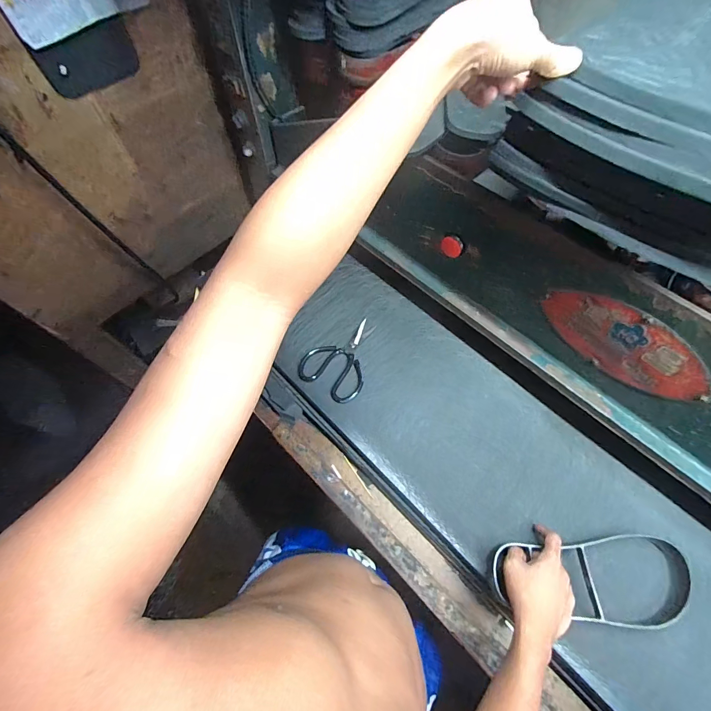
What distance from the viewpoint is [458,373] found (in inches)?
27.57

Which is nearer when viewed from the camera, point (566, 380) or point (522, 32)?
point (522, 32)

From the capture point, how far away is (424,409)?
26.37 inches

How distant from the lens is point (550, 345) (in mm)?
591

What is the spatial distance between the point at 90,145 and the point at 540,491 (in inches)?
43.35

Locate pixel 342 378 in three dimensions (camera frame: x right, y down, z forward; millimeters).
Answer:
(-26, 46, 701)

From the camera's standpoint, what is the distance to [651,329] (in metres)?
0.454

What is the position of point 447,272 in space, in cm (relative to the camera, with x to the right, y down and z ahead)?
(17.1, -15.5, 65.5)

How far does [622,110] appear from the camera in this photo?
30.8 cm

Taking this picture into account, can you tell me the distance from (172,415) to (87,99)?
806 millimetres

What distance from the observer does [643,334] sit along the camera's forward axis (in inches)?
18.33

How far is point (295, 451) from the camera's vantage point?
0.667 meters

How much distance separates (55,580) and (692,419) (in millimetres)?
695

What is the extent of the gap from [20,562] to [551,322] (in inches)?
24.89

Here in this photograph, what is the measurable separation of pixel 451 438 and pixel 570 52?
0.534 m

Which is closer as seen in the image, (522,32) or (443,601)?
(522,32)

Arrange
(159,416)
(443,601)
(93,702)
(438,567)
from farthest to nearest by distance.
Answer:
(438,567) → (443,601) → (159,416) → (93,702)

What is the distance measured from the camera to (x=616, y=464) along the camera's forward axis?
2.064 feet

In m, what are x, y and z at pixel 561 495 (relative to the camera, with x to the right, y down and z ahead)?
(0.348, 0.236, 0.594)

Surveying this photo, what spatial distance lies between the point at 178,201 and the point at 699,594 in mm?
1316

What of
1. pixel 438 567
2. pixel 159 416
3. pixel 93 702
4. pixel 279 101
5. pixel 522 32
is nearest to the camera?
pixel 93 702

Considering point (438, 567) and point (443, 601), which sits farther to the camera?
point (438, 567)

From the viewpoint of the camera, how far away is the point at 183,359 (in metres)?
0.238
